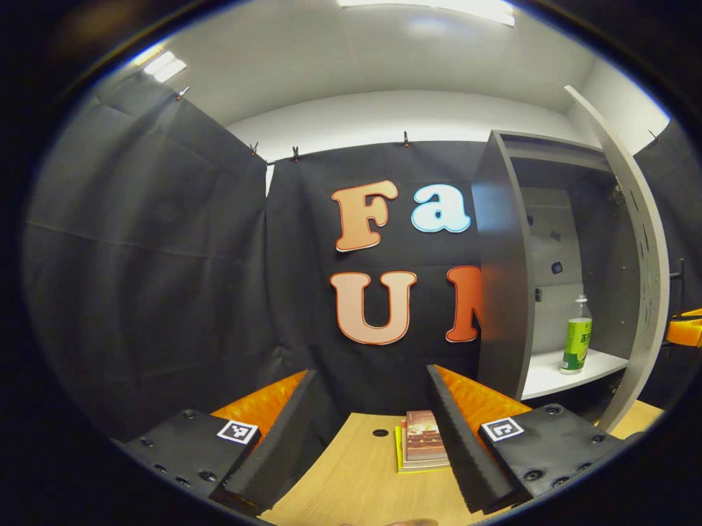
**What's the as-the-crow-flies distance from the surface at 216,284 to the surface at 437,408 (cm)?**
78cm

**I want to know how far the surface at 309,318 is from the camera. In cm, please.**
92cm

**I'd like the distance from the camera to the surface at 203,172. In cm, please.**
65cm

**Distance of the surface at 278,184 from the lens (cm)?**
103cm

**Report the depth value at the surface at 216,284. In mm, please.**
692mm

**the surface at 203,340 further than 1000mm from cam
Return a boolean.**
false

